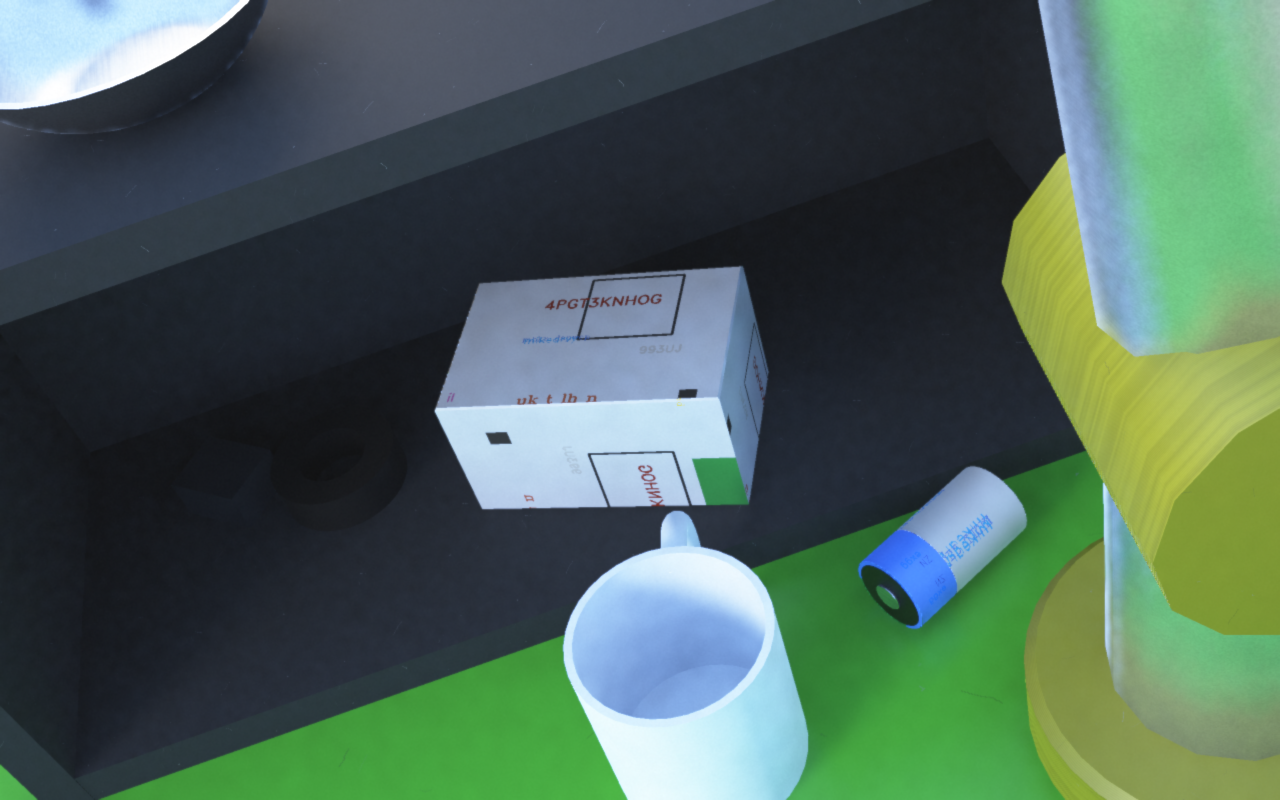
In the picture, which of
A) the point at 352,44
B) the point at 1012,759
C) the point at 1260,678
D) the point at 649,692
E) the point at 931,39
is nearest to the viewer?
the point at 1260,678

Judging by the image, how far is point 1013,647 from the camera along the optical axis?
549 mm

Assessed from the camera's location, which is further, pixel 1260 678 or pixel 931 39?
pixel 931 39

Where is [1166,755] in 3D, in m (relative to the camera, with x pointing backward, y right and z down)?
(-0.469, 0.170, 0.115)

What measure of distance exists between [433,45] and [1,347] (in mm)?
319

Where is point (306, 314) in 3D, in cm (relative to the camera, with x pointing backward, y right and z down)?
(-70.3, -16.1, -4.1)

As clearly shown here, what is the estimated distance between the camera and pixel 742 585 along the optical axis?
51.5 cm

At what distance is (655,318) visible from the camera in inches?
23.56

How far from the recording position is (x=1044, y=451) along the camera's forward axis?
599 mm

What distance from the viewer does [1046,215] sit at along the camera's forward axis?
40.0cm

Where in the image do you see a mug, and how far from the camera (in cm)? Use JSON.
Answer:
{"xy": [682, 663], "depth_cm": 56.8}

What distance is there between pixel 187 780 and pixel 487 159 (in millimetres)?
300

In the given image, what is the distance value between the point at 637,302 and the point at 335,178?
198 millimetres

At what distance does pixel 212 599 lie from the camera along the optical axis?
0.64 meters

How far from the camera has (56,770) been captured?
0.58m

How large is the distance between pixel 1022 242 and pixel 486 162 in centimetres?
32.4

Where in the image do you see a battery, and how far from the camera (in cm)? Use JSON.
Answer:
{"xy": [942, 546], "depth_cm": 55.1}

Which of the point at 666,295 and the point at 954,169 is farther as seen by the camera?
the point at 954,169

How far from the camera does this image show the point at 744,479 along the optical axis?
597mm
